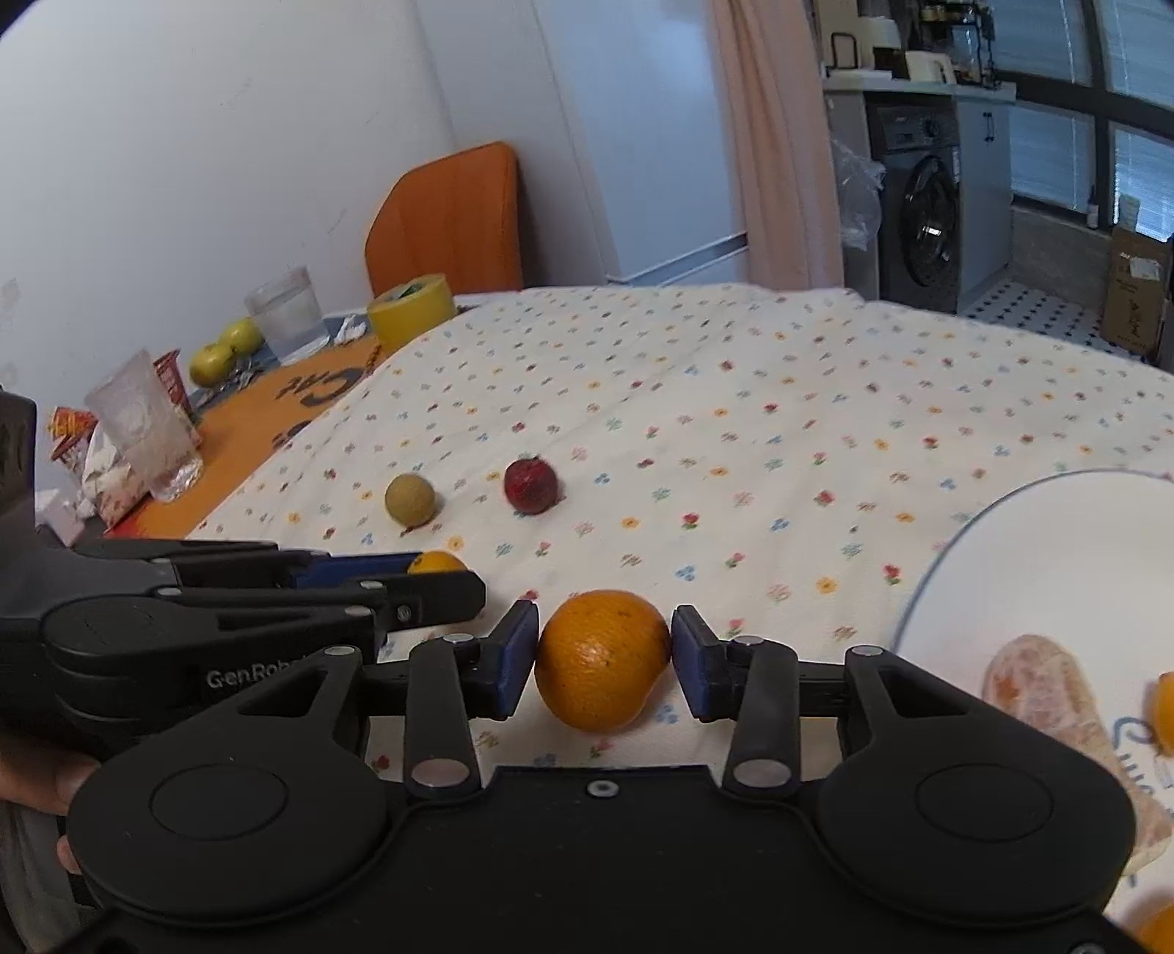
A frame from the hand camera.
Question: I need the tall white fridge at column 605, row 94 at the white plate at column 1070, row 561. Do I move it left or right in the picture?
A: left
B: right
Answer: B

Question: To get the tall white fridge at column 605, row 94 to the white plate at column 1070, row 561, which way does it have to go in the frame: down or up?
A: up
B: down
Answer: B

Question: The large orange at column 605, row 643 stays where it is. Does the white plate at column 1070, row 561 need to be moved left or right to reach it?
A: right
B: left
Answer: B

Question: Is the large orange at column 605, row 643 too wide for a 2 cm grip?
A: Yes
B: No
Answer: A

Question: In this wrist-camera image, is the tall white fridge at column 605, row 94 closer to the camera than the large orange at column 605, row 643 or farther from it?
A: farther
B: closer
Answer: A

